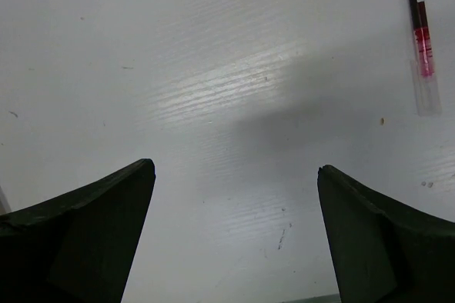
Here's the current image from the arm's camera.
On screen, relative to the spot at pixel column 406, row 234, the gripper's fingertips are higher.
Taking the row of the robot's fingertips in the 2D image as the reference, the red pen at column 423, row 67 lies above it.
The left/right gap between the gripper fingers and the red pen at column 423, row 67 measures 13.8 cm to the right.
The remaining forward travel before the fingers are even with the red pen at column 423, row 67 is 10.1 cm.
